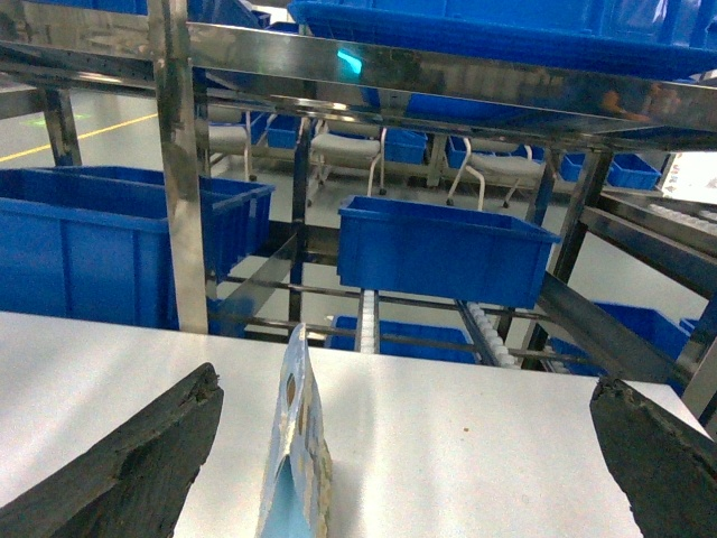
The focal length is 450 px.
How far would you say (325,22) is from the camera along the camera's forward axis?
1.345 feet

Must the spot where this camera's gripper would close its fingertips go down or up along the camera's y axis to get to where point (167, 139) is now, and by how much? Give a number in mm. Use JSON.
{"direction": "up", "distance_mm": 168}

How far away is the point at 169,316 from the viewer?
2.161ft

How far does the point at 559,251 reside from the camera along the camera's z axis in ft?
3.984

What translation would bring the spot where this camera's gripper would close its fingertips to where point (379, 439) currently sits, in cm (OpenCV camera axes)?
(0.0, 13.7, 35.1)

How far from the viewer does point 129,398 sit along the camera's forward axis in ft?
1.526

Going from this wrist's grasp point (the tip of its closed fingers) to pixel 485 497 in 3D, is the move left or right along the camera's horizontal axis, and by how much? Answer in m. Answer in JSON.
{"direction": "right", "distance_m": 0.096}

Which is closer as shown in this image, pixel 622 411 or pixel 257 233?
pixel 622 411

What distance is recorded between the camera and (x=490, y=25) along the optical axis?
15.11 inches

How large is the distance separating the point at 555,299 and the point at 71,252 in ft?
3.084

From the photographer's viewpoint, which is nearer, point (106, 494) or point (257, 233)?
point (106, 494)

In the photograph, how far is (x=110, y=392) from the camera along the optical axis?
1.544ft

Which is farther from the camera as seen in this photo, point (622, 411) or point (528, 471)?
point (528, 471)

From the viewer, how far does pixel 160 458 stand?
7.7cm

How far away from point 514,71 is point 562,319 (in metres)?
0.701

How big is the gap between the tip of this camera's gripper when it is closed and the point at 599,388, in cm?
4.3

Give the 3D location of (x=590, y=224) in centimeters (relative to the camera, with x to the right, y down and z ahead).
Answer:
(54.6, -13.8, 111.3)

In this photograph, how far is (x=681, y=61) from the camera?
40.9 centimetres

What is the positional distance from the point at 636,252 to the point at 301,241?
2.683ft

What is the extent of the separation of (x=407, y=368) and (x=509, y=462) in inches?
6.33

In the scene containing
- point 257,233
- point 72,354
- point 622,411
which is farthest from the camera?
point 257,233

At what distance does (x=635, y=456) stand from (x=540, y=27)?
1.370 ft

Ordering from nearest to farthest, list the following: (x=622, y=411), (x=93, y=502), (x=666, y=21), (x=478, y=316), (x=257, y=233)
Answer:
(x=93, y=502), (x=622, y=411), (x=666, y=21), (x=478, y=316), (x=257, y=233)

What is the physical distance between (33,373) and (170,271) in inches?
8.17

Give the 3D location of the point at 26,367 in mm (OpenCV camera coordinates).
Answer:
(-377, 95, 489)

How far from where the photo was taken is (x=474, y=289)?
1.000 meters

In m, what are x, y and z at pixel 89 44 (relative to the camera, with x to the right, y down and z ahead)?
(-0.266, -0.224, 0.423)
